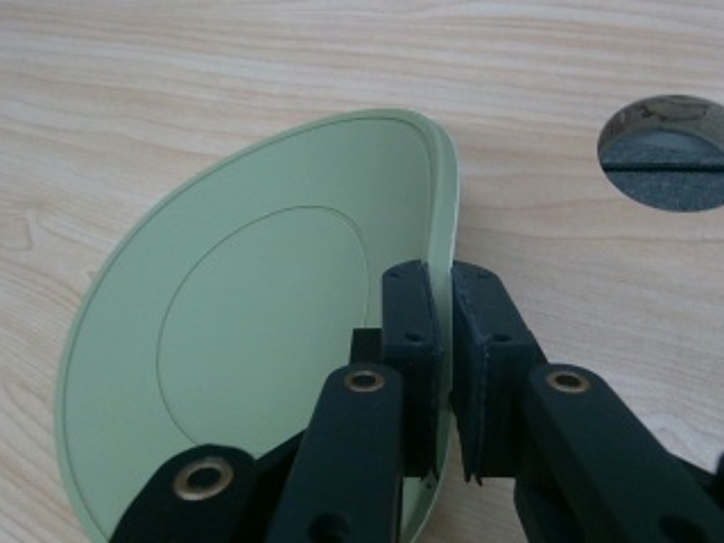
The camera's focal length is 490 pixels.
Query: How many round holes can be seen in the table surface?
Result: Just one.
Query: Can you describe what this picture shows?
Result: A black robotic gripper is pinching the edge of a light green, plate-like object above a pale wood-grain surface with a round hole in it.
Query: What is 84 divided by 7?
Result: 84 divided by 7 is 12.
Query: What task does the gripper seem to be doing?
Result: It seems to be picking up or putting down a green plate by its rim.
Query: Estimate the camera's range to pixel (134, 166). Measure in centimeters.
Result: Approximately 22.4 cm.
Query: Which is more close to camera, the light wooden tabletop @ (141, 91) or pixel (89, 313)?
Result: Pixel (89, 313).
